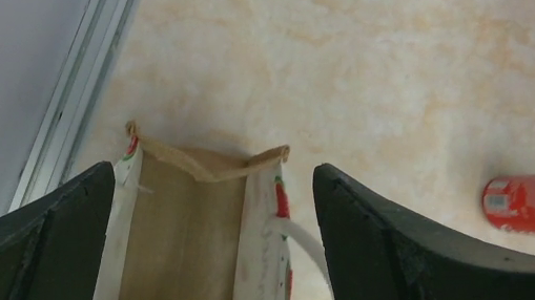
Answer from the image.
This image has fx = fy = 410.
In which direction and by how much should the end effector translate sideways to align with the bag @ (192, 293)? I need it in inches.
0.8 in left
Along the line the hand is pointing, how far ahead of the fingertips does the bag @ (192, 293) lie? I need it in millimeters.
54 mm
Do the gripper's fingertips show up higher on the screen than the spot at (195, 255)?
yes
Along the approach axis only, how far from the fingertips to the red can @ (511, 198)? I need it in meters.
0.135 m
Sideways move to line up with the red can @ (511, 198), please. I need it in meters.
0.314 m right
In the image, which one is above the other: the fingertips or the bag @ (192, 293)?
the fingertips
